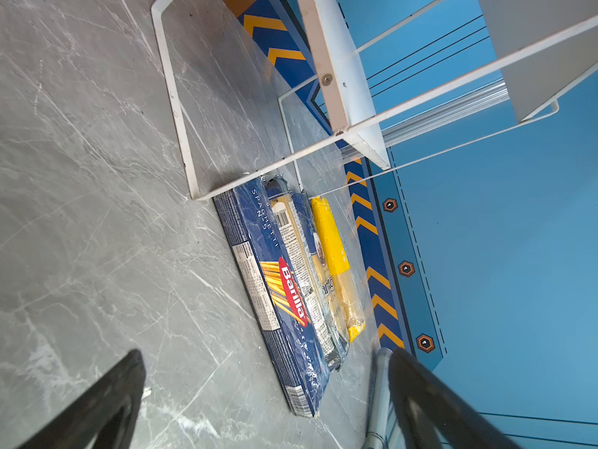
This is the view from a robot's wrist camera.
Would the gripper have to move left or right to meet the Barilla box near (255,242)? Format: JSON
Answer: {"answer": "left"}
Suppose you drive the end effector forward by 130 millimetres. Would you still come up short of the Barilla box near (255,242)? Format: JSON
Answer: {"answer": true}
